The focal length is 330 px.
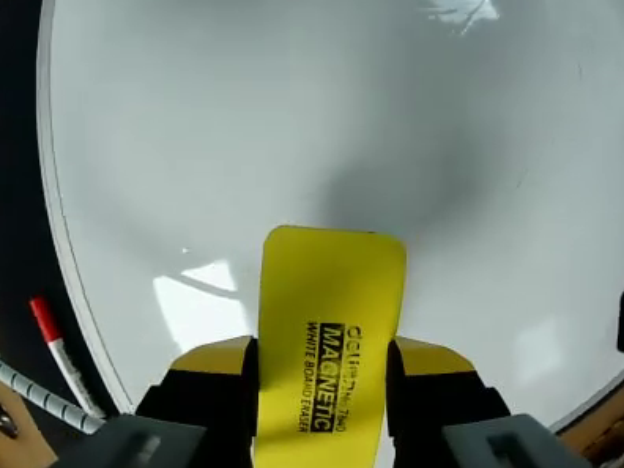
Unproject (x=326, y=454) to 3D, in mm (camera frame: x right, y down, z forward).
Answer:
(4, 79, 99)

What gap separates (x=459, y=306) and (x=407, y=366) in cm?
14.3

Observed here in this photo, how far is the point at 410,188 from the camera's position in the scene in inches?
7.75

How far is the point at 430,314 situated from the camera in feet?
0.677

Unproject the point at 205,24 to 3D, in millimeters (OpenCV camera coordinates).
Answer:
(-73, -138, 182)

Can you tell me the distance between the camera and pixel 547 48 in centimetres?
18.7

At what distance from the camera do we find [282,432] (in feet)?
0.323

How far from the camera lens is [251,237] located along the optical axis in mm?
198

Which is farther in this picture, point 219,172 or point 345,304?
point 219,172

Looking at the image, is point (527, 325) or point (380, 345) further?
point (527, 325)

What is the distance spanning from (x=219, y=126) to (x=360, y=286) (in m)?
0.140

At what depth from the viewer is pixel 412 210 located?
0.198 metres

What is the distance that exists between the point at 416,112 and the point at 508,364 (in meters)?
0.203

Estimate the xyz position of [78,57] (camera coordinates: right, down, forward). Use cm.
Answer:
(-18.2, -12.8, 18.0)

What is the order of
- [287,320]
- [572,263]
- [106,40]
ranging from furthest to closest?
[572,263] → [106,40] → [287,320]

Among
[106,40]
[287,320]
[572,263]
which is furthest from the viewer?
[572,263]

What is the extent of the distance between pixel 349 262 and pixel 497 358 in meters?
0.193

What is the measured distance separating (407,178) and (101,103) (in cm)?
21.5

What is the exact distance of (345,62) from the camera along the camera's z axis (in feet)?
0.615

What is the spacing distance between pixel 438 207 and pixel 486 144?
56 mm

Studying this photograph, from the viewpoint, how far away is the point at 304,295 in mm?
99

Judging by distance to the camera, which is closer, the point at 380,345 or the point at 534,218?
the point at 380,345

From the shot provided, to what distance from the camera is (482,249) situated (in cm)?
20.3
